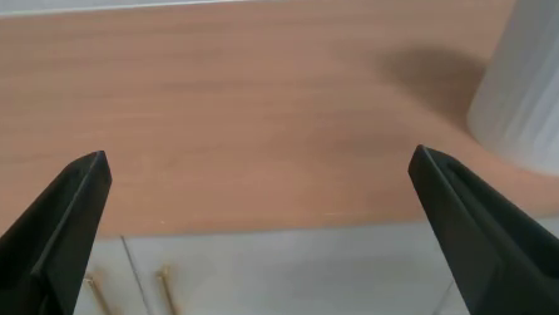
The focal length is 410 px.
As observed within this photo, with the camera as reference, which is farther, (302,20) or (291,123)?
(302,20)

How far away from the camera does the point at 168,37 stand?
2.336 feet

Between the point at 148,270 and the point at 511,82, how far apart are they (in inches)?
17.02

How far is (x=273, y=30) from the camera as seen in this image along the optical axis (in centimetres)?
73.8

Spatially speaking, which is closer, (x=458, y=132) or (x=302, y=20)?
(x=458, y=132)

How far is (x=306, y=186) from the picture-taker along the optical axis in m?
0.438

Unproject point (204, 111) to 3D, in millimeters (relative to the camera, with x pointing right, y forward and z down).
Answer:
(-99, 538, -61)

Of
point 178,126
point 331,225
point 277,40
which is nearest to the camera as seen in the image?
point 331,225

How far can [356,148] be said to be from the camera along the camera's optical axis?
0.490 metres

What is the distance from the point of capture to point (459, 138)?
1.681 feet

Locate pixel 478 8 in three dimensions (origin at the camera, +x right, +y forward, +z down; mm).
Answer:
(374, 837, -282)

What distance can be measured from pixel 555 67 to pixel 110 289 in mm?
515

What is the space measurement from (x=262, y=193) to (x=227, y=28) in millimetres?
424

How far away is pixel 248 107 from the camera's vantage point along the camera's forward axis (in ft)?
1.799

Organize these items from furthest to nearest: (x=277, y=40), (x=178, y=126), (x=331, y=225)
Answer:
(x=277, y=40) → (x=178, y=126) → (x=331, y=225)

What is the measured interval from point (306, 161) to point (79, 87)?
0.356 m

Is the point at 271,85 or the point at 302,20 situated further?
the point at 302,20

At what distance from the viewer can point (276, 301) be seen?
53.2 centimetres

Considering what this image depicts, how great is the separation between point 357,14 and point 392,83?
258 mm

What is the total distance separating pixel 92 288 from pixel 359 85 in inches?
17.27

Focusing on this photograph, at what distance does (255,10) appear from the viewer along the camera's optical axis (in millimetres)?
810

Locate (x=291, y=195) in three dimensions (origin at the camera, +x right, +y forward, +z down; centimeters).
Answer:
(1.1, 42.7, 3.9)

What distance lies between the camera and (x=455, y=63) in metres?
0.661
